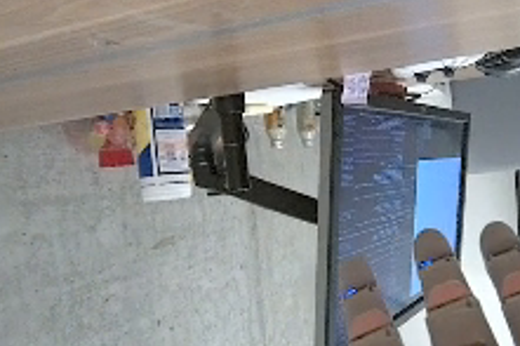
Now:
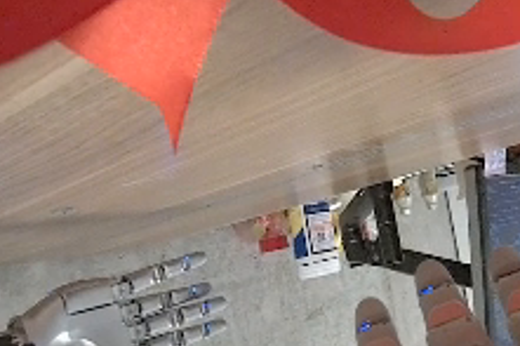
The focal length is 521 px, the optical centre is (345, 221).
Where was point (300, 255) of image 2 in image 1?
[144, 174]
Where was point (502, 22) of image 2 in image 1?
out of view
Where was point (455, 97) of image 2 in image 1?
out of view
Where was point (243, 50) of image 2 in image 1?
out of view
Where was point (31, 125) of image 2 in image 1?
out of view
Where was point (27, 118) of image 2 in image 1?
out of view
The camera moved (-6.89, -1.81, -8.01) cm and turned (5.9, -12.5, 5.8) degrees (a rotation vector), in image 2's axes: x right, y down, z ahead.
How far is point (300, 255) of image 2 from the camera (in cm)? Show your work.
In image 1: (144, 174)
Lens distortion: small
With the camera's turn undone = (144, 174) rotated by (-5.9, 12.5, -5.8) degrees = (266, 243)
Disparity in x = 266 - 300 = -34 px
Pixels from centre = 266 - 345 = -79 px
Depth = (focal length × move right - pixels from centre × move ahead) / disparity = (521 × (-6.89) - (-79) × (-8.01)) / (-34) = (-3589.69 - 632.79) / (-34) = -4222.48 / (-34) = 124.2 cm
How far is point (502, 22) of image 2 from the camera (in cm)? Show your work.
In image 1: out of view, so can't triangulate
Depth by eye ≈ 15.8 cm
